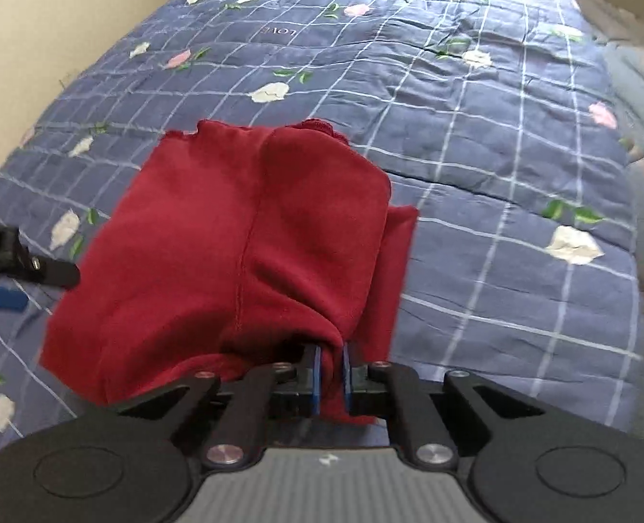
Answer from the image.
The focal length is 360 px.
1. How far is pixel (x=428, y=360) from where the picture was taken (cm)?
22.8
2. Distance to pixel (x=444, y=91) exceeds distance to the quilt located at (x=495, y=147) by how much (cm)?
4.6
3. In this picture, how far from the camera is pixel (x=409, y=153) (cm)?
31.1
